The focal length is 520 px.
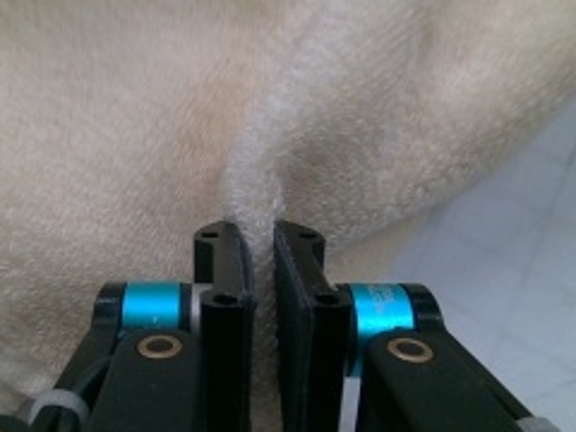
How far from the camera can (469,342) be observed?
0.13 meters

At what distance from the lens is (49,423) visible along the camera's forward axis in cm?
5.7

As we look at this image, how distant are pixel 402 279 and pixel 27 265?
80 millimetres

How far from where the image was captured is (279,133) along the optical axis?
122mm

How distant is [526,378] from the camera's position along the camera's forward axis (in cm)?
12.7

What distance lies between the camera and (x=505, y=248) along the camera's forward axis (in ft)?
0.48

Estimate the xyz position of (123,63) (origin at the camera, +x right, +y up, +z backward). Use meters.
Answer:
(-0.043, 0.040, -0.134)

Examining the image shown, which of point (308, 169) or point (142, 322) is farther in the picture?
point (308, 169)

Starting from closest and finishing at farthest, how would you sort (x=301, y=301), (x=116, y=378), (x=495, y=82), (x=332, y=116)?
(x=116, y=378), (x=301, y=301), (x=332, y=116), (x=495, y=82)

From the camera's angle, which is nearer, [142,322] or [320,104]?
[142,322]

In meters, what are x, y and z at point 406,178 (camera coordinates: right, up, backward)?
(0.028, 0.009, -0.131)

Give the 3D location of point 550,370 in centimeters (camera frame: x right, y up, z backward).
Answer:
(6.0, -3.6, -12.9)

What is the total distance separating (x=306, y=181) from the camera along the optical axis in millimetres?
124

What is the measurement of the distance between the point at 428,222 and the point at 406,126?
0.03m

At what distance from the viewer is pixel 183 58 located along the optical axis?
0.463 feet

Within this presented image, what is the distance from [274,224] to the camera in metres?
0.11

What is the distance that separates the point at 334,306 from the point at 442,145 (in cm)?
7.0

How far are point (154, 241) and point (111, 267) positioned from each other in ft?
0.04

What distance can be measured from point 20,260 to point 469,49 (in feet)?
0.42

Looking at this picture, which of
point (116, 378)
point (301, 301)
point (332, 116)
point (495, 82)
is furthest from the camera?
point (495, 82)

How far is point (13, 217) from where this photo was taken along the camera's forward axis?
10.0 cm

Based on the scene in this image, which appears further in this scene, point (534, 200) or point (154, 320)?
point (534, 200)
